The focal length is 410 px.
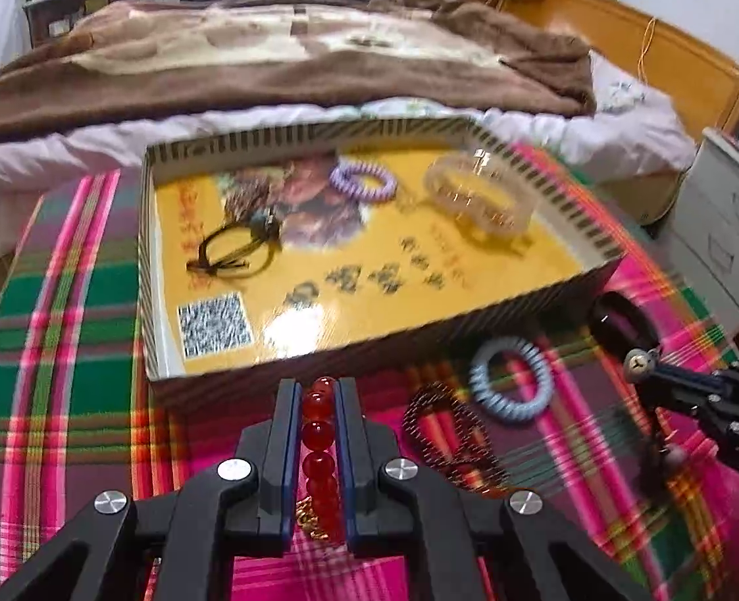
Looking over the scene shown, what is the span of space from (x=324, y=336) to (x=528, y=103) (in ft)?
2.676

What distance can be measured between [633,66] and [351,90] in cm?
133.6

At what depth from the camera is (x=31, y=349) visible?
0.581 ft

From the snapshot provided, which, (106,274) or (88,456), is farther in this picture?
(106,274)

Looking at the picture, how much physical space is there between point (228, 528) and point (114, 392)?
157mm

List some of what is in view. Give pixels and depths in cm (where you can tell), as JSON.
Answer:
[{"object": "black hair tie", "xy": [236, 249]}, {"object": "yellow striped box", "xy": [391, 338], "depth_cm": 19.1}, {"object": "bed", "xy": [292, 62], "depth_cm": 69.4}, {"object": "red bead bracelet", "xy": [318, 437]}]

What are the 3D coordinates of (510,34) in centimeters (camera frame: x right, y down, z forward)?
(57.1, -98.9, 122.8)

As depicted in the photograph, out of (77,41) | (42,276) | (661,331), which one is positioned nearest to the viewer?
(42,276)

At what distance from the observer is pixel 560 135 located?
70.2 centimetres

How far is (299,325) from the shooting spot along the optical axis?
0.729 feet

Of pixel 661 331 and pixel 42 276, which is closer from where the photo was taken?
pixel 42 276

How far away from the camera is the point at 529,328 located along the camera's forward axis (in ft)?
0.823

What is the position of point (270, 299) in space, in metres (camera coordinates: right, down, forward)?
(-0.057, -0.001, 0.231)

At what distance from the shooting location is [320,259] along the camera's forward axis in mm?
258

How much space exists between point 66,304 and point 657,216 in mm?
1246

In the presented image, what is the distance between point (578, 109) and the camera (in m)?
0.809

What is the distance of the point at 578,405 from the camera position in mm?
216

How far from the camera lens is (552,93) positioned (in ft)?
2.961
